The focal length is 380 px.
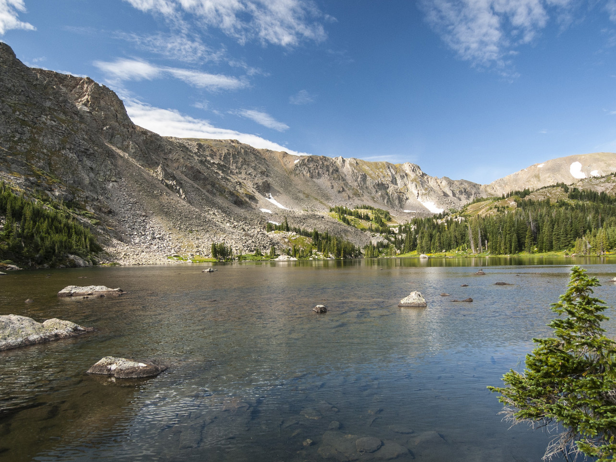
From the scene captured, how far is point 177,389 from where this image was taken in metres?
18.3

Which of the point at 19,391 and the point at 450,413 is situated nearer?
the point at 450,413

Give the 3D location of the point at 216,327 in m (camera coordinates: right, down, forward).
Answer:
(-7.83, 8.31, 32.82)

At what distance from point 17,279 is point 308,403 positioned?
82296mm

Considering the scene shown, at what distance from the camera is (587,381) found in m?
10.5

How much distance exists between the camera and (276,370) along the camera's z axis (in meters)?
21.0

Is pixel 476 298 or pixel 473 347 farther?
pixel 476 298

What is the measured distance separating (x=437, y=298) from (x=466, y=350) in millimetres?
25401

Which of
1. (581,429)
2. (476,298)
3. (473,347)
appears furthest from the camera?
(476,298)

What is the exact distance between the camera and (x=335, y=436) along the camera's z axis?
44.0 feet

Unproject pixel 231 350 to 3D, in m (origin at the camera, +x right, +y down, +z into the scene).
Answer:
(-5.07, 7.99, 25.40)

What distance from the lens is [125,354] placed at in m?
24.1

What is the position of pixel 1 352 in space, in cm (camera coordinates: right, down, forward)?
(-1943, 777, 2456)

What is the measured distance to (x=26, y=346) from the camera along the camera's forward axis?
26.1 meters

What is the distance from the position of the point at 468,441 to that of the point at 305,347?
14319 mm

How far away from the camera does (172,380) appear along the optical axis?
19.6 metres

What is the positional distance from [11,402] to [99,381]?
350 centimetres

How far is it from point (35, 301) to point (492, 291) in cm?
6024

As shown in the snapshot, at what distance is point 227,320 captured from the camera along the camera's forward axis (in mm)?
35715

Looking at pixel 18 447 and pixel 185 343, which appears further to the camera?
pixel 185 343

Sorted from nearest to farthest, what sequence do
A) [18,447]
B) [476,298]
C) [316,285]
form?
[18,447], [476,298], [316,285]

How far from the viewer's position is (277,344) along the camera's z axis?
26792mm

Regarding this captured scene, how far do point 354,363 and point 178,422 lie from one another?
10.7 m
